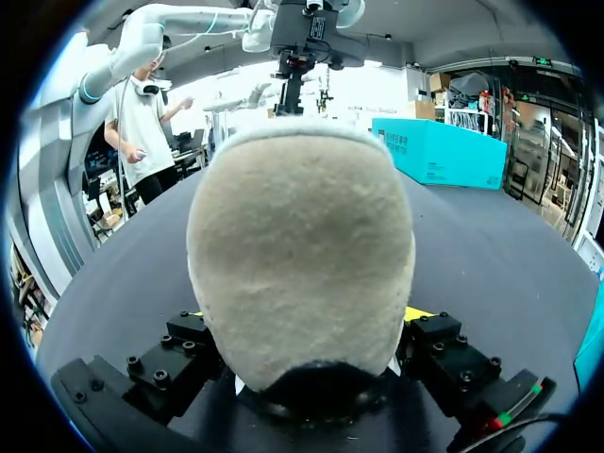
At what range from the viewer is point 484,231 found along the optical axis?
0.206 metres

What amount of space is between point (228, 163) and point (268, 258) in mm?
26

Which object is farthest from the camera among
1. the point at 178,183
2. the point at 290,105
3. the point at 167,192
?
the point at 178,183

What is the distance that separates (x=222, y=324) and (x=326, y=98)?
1779 mm

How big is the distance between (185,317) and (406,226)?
0.303 feet

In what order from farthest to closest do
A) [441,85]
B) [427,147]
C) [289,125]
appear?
[441,85]
[427,147]
[289,125]

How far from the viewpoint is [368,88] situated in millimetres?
3254

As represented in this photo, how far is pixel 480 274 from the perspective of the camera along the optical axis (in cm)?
14.3

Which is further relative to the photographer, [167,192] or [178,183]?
[178,183]

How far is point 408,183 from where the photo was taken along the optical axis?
0.372 m

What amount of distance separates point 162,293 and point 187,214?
18.9 cm

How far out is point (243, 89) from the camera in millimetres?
1407

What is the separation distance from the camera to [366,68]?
307.7 centimetres

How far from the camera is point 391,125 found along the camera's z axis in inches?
18.27

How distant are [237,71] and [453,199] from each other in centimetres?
231.9

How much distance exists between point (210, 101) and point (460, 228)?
2.084 m

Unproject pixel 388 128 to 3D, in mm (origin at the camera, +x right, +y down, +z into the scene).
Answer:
(209, -297, 486)

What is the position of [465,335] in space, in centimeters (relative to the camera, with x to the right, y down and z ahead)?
(10.7, 7.4, 9.7)

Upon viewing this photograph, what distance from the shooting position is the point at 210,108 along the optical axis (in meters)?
1.416

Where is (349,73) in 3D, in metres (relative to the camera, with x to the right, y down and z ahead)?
(0.712, -3.306, 3.098)

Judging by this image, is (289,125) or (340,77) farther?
(340,77)

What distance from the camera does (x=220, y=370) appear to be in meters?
0.066

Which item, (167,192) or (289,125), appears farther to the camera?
(167,192)
